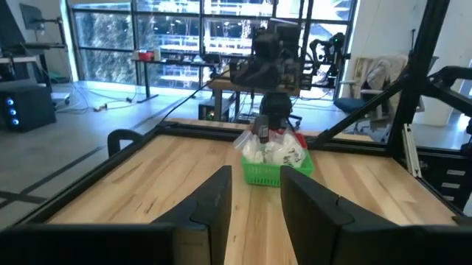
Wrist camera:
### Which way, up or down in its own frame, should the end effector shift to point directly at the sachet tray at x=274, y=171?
down

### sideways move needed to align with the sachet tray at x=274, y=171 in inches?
right 2.6

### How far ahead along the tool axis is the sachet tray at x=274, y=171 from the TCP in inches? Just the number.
13.7

